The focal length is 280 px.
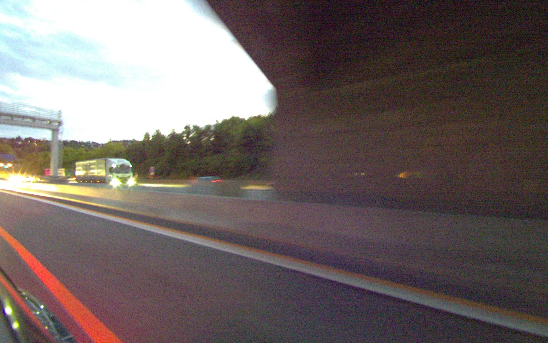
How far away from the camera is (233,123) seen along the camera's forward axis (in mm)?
61978

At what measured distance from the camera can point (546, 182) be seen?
544 cm

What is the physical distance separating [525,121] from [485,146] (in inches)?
31.1

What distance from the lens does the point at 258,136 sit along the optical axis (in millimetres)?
52859

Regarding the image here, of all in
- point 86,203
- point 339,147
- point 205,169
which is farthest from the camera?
point 205,169

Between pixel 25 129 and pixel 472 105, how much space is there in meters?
32.2

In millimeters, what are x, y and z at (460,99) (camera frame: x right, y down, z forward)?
(4263, -1540, 6354)

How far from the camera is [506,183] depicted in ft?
19.1

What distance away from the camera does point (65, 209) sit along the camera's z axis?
482 inches

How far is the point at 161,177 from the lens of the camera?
66.5 metres

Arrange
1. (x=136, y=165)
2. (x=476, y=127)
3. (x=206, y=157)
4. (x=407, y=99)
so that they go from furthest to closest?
(x=136, y=165) > (x=206, y=157) > (x=407, y=99) > (x=476, y=127)

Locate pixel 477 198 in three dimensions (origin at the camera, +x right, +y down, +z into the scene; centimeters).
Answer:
(446, 59, 610)

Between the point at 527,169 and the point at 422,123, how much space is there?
218 cm

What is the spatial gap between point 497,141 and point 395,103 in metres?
2.30

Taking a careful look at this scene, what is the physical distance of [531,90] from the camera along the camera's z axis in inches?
220

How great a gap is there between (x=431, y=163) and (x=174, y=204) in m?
7.35

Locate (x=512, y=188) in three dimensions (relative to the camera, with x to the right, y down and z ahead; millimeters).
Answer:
(4897, 358, 5745)

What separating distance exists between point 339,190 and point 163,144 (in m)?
71.0

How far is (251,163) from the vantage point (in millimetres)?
48987

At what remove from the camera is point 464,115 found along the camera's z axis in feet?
20.9

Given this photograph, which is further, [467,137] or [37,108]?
[37,108]

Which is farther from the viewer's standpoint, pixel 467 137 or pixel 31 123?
pixel 31 123

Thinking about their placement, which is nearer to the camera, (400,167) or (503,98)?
(503,98)
